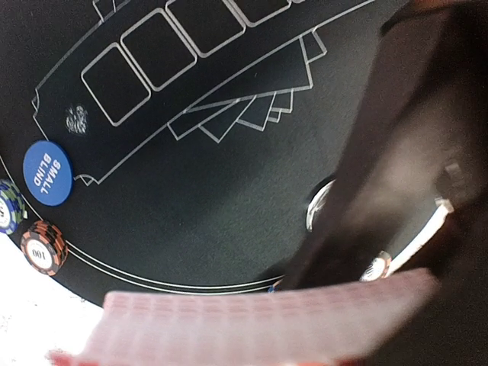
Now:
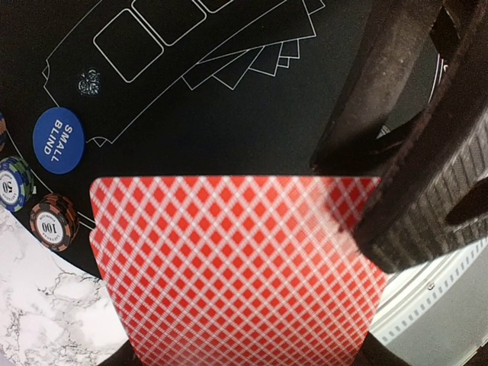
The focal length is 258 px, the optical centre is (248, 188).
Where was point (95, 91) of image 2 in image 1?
[83, 131]
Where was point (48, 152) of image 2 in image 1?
[38, 183]
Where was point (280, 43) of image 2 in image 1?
[273, 94]
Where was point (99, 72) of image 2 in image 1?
[86, 111]
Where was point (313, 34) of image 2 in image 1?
[309, 85]
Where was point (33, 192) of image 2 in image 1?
[24, 216]
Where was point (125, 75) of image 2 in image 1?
[112, 117]
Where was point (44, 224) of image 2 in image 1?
[34, 250]
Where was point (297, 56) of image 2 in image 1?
[289, 109]
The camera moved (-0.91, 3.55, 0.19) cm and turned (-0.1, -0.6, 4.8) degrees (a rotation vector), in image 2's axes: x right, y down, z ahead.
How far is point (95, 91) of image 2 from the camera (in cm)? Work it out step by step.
Match in image 1: (83, 131)
Lens distortion: too large to triangulate
Depth ≈ 14.5 cm
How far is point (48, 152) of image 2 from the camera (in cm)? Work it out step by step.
Match in image 1: (38, 183)
Lens distortion: too large to triangulate
Depth ≈ 14.7 cm
